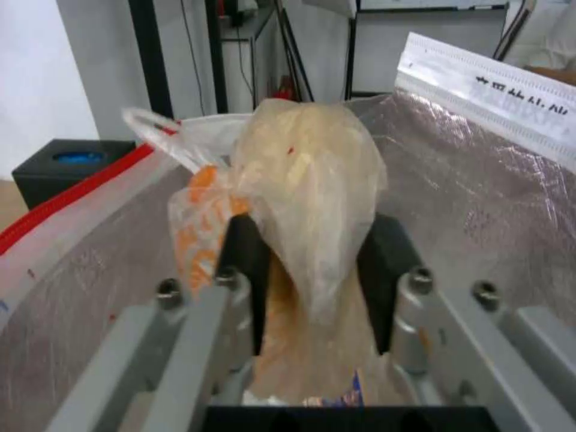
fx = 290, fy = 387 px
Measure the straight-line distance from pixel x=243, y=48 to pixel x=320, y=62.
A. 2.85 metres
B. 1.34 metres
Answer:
B
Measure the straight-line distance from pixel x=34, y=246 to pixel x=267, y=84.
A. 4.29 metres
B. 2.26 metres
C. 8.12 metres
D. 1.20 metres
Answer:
B
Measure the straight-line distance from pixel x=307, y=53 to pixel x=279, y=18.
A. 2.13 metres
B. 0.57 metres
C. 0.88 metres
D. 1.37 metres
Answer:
B
